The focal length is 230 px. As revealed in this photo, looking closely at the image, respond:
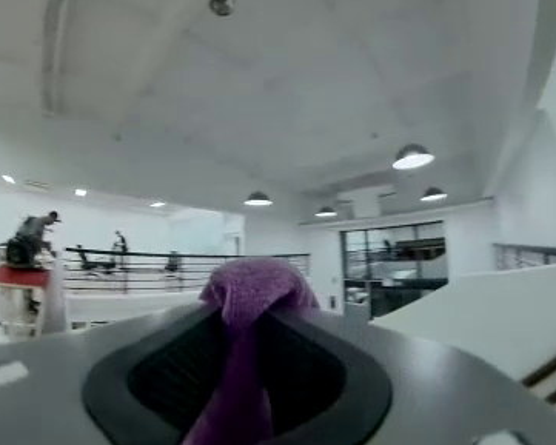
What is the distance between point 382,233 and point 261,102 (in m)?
5.85

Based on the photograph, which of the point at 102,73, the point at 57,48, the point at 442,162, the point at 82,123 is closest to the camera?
the point at 57,48

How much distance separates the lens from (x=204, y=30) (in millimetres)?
2064

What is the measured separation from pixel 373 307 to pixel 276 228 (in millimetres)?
4136

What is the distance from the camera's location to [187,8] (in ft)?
5.60

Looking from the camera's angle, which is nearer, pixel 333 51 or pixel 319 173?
pixel 333 51

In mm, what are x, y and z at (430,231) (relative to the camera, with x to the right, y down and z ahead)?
(4505, 368, 6407)

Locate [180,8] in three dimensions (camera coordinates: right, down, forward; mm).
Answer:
(-975, -2268, 1689)

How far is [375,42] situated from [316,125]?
1991 millimetres

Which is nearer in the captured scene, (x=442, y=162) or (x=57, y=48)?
(x=57, y=48)

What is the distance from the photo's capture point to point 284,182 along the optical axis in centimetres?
713.3

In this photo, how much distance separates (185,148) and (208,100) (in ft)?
5.91

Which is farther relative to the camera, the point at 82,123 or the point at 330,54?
the point at 82,123

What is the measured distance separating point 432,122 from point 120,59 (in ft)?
17.66

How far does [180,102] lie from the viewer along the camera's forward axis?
3395 mm

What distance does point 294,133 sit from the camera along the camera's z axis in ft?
14.72

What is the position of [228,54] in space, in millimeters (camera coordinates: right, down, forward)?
(-602, -2207, 2511)

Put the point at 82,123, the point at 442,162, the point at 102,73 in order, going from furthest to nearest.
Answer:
1. the point at 442,162
2. the point at 82,123
3. the point at 102,73

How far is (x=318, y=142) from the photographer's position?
4793 mm

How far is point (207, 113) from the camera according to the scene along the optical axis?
12.345 ft

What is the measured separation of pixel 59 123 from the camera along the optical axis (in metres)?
2.95

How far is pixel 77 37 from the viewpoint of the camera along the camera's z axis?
5.348ft

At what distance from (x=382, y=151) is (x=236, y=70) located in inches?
150.11
